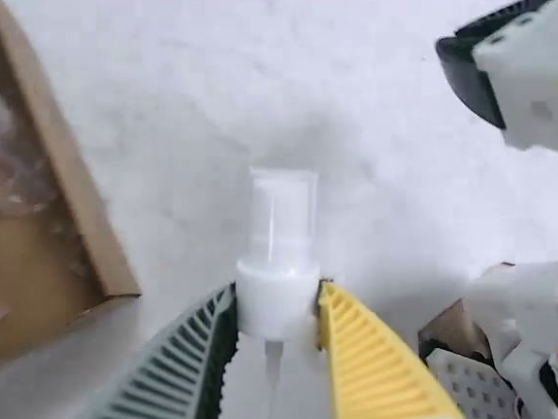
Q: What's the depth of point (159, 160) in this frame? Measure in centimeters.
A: 22
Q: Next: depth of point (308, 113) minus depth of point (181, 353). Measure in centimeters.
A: 14
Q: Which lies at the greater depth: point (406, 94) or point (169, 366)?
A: point (406, 94)
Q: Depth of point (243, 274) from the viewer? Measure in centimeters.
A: 12
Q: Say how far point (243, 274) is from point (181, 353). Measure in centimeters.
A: 3
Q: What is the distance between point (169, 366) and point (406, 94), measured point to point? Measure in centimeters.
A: 21
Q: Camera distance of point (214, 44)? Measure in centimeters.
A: 23
